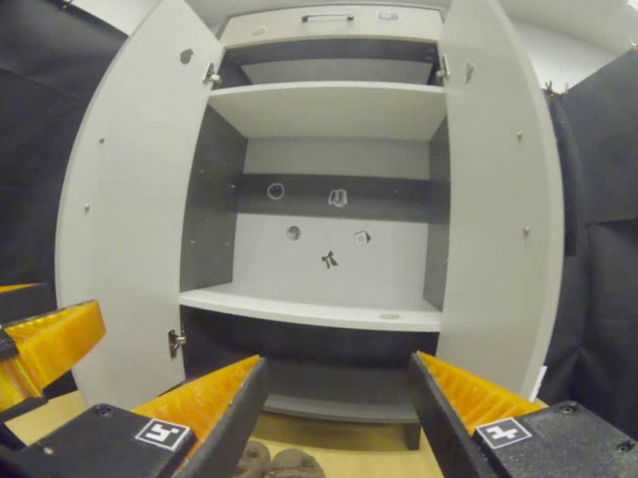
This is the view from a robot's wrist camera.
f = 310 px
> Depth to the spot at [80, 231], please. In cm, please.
roughly 27.9 centimeters
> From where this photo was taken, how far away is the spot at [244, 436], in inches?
roughly 3.6 inches
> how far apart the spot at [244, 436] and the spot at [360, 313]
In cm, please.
roughly 41.2 centimeters
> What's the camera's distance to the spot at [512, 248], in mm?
roughly 224 millimeters
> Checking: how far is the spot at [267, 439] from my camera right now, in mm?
roughly 455 millimeters
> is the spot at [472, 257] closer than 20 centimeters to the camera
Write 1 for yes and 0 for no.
0
